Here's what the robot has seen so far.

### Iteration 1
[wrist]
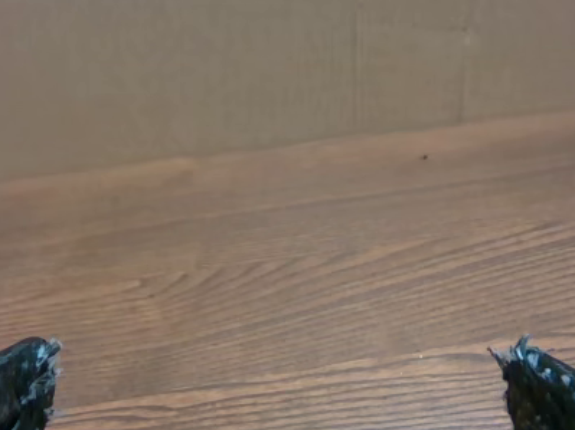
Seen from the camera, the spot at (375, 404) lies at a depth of 28 centimetres.

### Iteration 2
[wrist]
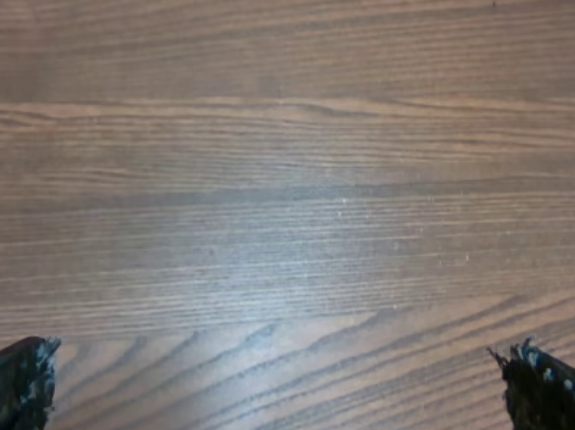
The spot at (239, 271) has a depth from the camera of 30 centimetres.
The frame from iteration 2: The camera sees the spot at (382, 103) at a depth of 36 centimetres.
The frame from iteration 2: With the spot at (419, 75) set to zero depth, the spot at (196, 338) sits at -10 centimetres.
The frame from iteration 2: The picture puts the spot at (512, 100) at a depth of 39 centimetres.
